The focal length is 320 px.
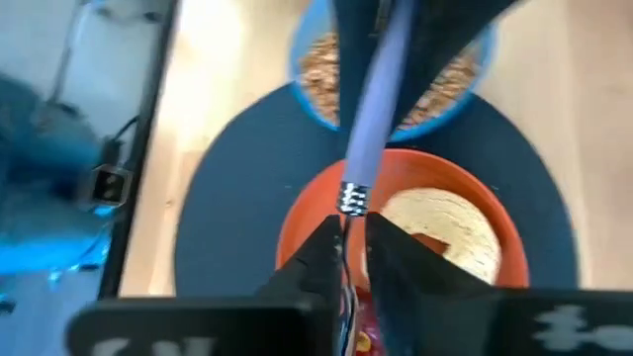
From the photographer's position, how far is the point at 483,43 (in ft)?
0.845

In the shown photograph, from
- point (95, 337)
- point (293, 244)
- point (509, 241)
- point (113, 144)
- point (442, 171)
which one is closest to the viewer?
point (95, 337)

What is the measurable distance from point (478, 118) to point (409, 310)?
28.2 cm

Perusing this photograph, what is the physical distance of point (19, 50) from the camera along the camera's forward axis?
1725 millimetres

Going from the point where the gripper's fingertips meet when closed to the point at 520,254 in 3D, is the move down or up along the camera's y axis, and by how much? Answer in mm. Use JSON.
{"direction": "down", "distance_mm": 39}

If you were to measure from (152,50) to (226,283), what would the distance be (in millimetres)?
348

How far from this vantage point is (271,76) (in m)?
0.387

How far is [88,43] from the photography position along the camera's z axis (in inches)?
70.24

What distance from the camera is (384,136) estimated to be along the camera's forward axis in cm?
10.0

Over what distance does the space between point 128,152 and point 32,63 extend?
6.514ft

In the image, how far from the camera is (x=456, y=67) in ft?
0.842

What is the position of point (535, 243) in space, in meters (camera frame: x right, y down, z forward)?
(0.179, 0.054, 0.259)

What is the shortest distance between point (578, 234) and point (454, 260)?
0.102 m

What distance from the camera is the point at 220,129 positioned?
393 mm

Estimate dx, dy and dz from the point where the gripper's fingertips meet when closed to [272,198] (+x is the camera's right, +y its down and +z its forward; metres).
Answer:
(-0.057, 0.004, 0.236)

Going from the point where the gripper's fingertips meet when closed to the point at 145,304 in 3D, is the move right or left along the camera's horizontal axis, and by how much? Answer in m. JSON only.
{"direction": "left", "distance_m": 0.029}

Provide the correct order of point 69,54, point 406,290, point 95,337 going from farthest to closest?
point 69,54 → point 406,290 → point 95,337

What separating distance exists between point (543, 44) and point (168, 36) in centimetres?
46.8

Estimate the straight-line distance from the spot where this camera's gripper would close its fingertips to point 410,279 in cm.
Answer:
4.7

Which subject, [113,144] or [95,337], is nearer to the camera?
[95,337]

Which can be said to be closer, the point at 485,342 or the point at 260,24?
the point at 485,342

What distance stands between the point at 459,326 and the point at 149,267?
40.8 cm

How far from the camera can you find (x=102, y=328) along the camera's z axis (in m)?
0.035

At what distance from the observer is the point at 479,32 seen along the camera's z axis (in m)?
0.087

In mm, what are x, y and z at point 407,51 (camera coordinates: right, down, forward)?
(27, -37, 94)

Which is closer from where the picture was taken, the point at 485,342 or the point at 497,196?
the point at 485,342

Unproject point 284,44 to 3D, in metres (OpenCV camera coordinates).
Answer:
(-0.039, -0.163, 0.394)
